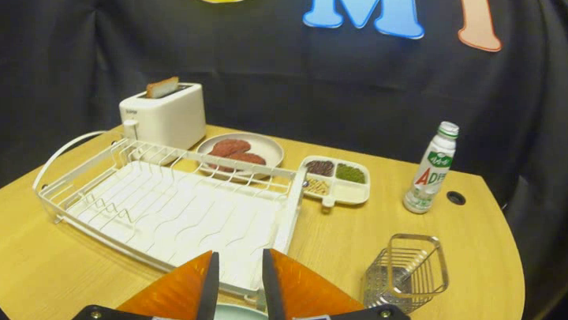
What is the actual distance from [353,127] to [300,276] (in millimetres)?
712

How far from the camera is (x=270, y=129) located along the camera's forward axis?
83.7cm

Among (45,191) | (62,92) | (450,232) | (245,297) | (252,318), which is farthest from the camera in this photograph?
(62,92)

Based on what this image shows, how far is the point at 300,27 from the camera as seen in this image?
660mm

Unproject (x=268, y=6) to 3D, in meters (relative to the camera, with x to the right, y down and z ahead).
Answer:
(-0.027, -0.520, 0.643)

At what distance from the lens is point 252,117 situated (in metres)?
0.829

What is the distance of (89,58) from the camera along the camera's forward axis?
67.2cm

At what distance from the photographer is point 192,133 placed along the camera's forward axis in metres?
0.616

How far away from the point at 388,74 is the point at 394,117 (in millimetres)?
146

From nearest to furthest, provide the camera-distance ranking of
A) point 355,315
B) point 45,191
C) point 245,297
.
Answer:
point 355,315 < point 245,297 < point 45,191

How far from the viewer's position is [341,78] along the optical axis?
27.95 inches

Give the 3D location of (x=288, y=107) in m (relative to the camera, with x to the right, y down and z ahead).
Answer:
(0.016, -0.185, 0.789)

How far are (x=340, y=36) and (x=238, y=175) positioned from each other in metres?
0.529

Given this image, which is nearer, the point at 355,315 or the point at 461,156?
the point at 355,315

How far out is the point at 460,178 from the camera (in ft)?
1.995

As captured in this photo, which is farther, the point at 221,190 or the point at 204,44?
the point at 204,44

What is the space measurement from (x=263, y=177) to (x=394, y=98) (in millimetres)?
484

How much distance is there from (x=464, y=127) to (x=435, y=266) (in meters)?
0.633

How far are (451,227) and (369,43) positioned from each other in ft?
1.885

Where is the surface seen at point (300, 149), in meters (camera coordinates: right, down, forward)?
(0.046, -0.031, 0.694)

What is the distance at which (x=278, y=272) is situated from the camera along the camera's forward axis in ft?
0.384

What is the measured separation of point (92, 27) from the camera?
0.621m

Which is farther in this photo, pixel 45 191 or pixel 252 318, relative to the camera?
pixel 45 191
